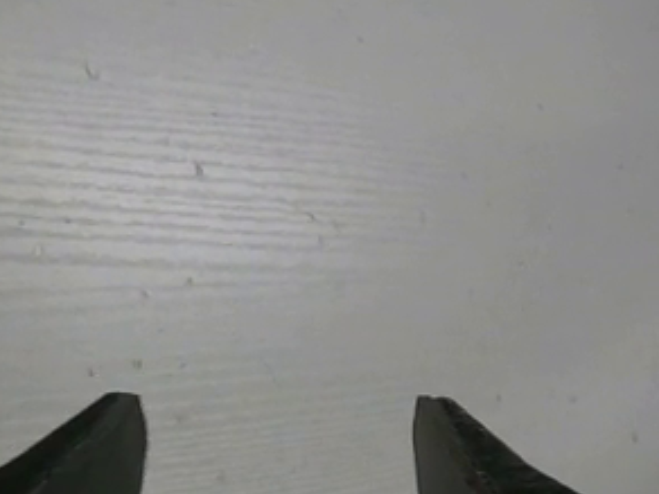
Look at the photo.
what depth is point column 581, row 228 at
Roughly 341 mm

Depth estimate for point column 614, row 177, please.
Roughly 357 mm

Which of point column 443, row 452 or point column 303, row 400 is the shorter distance from the camera?
Point column 443, row 452

Determine whether point column 375, row 283 is located at a distance greater than 540 mm from the camera. Return a boolean.
False

How far does point column 303, row 400 sit from point column 443, row 452?
Roughly 158 mm

What's the depth to point column 48, row 274?
Roughly 236 mm

